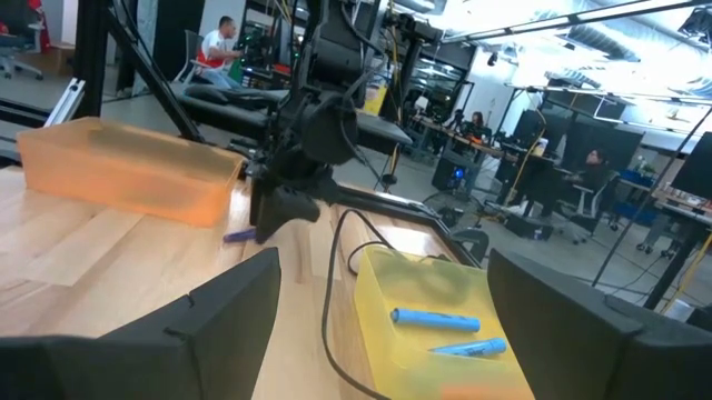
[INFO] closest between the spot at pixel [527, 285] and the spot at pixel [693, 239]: the spot at pixel [527, 285]
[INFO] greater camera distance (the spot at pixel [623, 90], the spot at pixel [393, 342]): the spot at pixel [623, 90]
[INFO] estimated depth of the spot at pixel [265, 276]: 0.088 metres
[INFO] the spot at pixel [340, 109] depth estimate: 0.387 metres
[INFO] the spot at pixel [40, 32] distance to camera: 4.359 metres
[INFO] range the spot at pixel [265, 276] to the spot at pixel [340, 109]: 0.321 metres
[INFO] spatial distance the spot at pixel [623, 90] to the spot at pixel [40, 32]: 7.469 metres
